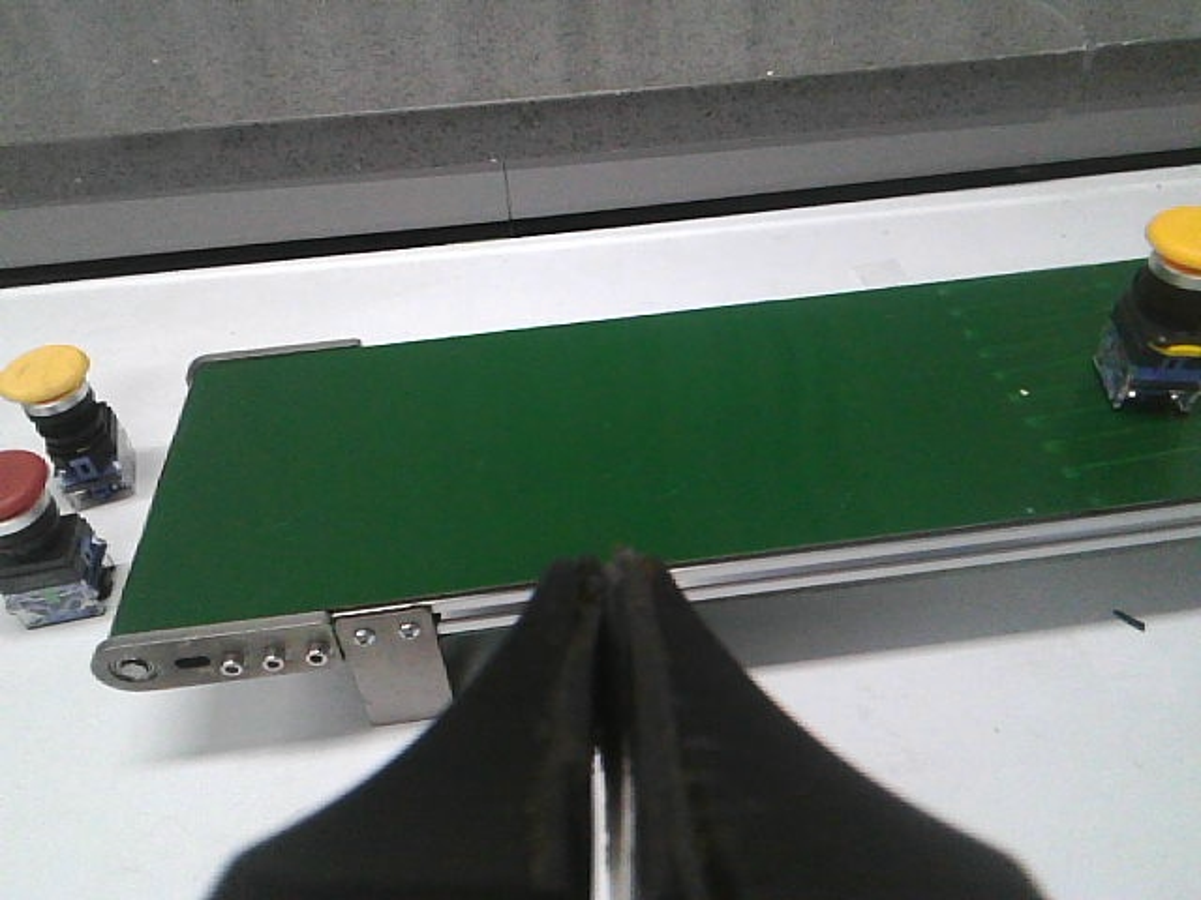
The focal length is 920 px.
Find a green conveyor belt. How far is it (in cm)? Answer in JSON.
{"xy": [334, 479], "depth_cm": 36.4}
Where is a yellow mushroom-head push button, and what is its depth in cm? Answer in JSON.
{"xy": [89, 450], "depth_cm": 43.6}
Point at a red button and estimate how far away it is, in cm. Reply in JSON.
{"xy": [23, 469], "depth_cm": 36.8}
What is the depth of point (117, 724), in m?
0.365
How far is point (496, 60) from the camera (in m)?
0.602
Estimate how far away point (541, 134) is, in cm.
57.3
